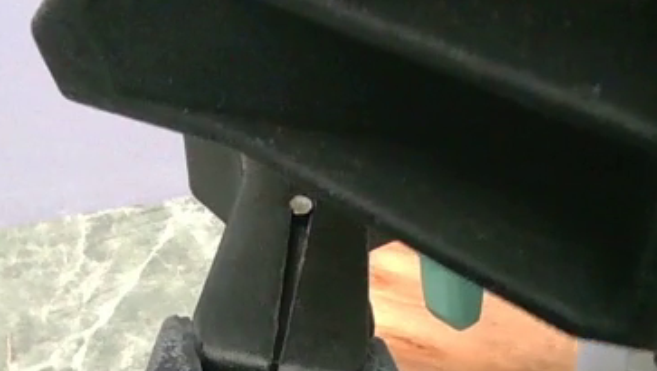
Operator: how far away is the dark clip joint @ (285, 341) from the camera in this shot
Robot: ~4.5 in
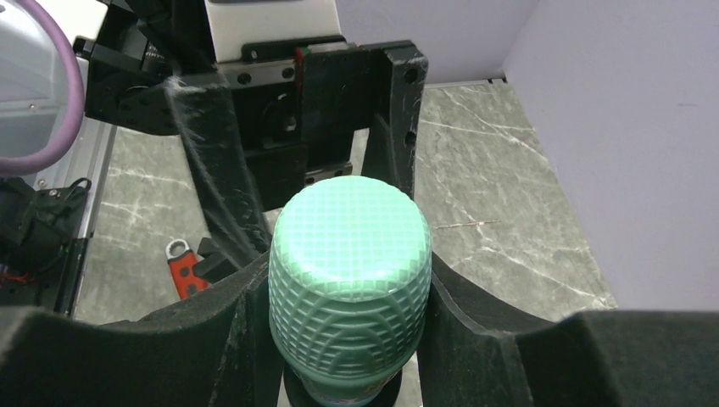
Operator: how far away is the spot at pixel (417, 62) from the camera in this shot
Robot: ~6.9 in
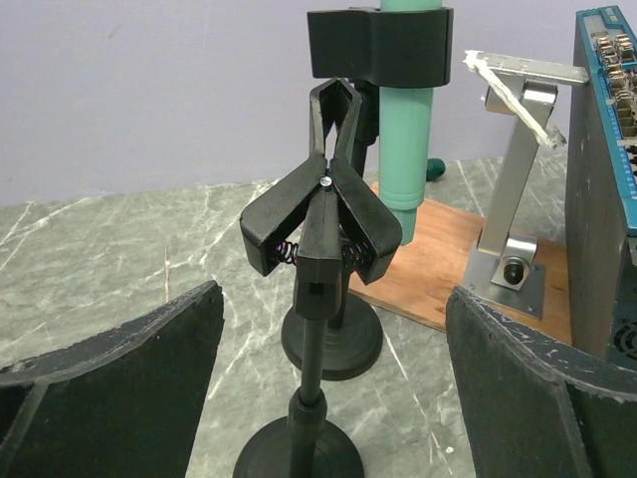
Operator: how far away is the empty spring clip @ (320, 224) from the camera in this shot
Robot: ~5.4 in
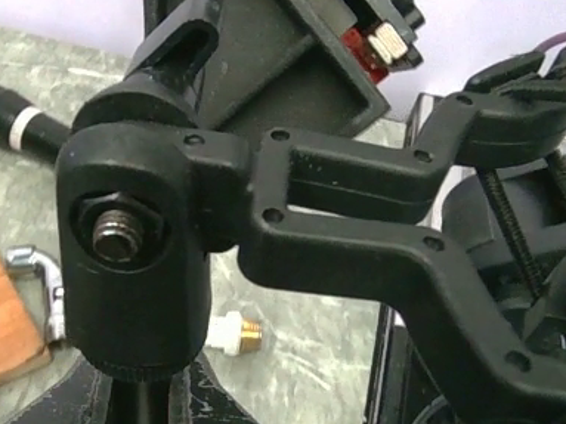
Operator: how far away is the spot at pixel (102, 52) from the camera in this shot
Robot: ~23.9 in
